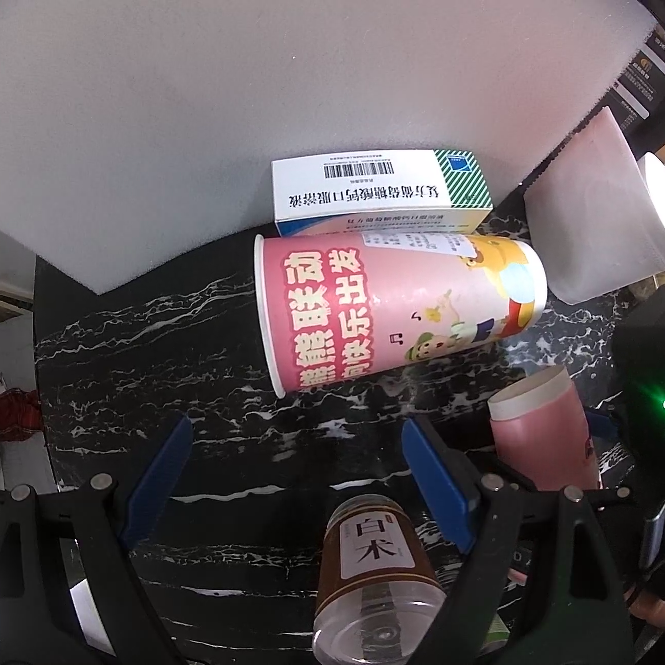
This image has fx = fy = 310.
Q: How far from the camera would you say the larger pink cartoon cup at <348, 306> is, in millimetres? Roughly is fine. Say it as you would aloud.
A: one hundred thirty-six millimetres
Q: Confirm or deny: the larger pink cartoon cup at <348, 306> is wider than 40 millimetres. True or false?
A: true
